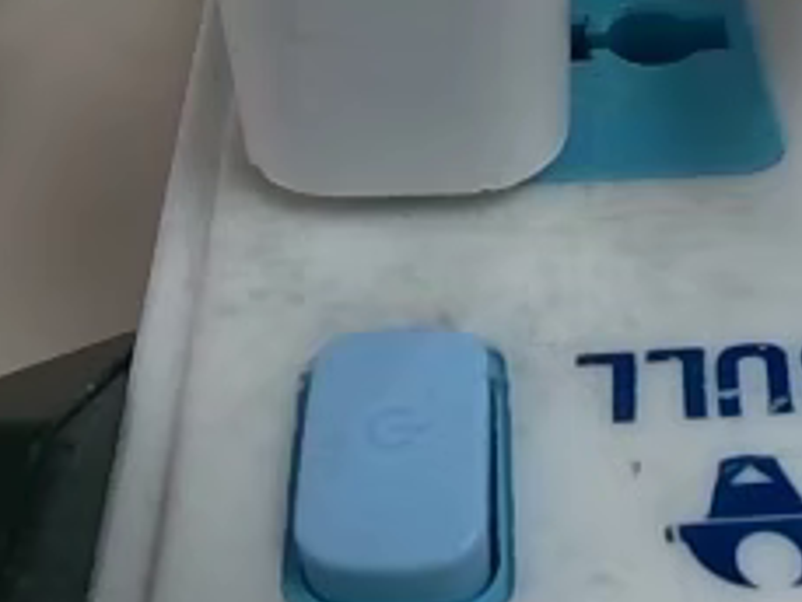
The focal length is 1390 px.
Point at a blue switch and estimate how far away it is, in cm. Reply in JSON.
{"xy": [393, 474], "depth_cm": 8.0}
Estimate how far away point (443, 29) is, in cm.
9.0
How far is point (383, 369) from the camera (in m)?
0.086
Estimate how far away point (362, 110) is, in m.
0.095
